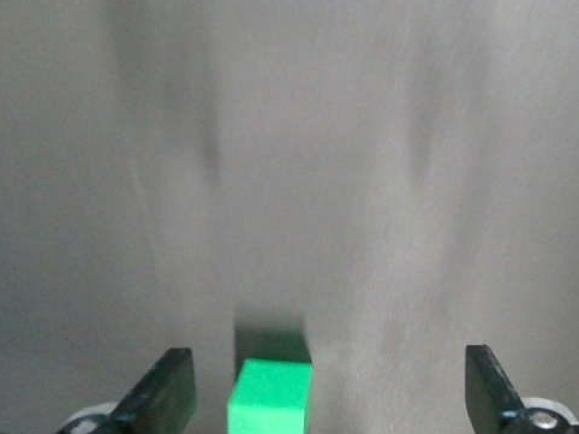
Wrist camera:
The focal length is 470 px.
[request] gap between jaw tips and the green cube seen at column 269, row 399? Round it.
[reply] 0.06 m
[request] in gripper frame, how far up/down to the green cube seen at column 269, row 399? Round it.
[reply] down 0.03 m
